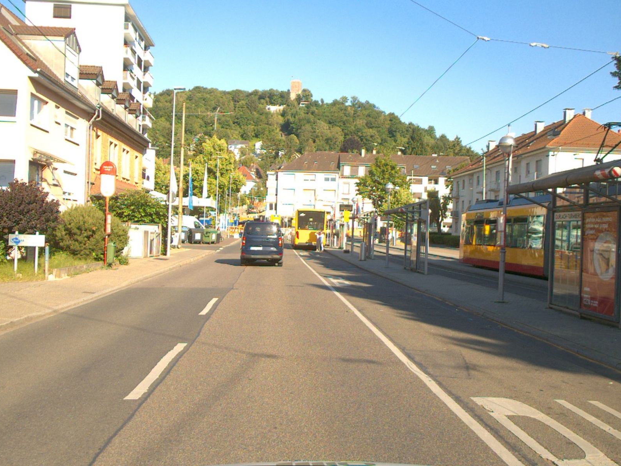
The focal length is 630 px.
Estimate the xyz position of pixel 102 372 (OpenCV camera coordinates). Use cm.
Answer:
(-230, 147, 687)

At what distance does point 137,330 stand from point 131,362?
2.38 metres

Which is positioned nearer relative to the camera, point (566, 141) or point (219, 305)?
point (219, 305)

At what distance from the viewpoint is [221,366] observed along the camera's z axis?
737 cm

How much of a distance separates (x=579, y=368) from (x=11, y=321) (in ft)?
27.8

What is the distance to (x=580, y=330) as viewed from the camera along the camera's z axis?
10366 mm

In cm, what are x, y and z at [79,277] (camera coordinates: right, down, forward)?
(-690, 126, 1855)

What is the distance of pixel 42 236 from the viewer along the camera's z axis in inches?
706

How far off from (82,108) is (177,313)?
23.5 metres

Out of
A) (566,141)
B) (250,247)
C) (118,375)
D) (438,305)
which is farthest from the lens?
(566,141)

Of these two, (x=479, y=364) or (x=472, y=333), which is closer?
(x=479, y=364)

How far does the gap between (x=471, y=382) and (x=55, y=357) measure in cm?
503

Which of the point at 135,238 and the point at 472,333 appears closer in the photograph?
the point at 472,333

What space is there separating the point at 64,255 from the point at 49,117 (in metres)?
8.77

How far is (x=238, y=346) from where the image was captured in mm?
8507

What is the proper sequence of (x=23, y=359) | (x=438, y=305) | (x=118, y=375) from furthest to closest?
(x=438, y=305) → (x=23, y=359) → (x=118, y=375)

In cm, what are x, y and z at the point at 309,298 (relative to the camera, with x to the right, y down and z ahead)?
(-3, 149, 1511)

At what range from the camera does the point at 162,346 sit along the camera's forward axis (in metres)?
8.49

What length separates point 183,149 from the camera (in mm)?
45512

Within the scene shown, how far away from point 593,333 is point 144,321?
24.2 feet

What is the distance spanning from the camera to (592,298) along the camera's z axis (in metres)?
11.7

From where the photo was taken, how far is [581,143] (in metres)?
63.8

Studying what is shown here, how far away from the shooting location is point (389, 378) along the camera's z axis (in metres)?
6.75
